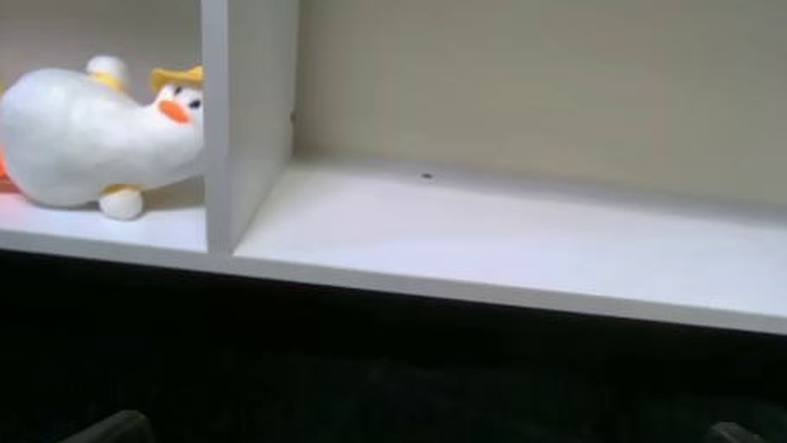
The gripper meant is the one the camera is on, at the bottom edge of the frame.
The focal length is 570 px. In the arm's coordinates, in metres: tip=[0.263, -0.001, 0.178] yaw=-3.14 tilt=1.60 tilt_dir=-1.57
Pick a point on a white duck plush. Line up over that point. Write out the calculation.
White duck plush: pixel (91, 148)
Where the gripper would land: below the picture
Error right in the picture ≈ -0.177 m
Error up in the picture ≈ 0.209 m
Picture right, in the arm's axes = (cos(yaw), sin(yaw)) = (cos(-3.14), sin(-3.14)) = (-1.000, -0.002)
Picture up, in the arm's axes = (-sin(yaw), cos(yaw)) = (0.002, -1.000)
Move = error right · picture right + error up · picture up = -0.177 · (-1.000, -0.002) + 0.209 · (0.002, -1.000) = (0.177, -0.209) m
New position = tip + move = (0.263, -0.001) + (0.177, -0.209) = (0.440, -0.210) m
Length of the move = √(0.177² + (-0.209)²) = 0.274 m
Already lined up (within 0.02 m)? 0.274 ≥ 0.02, so no
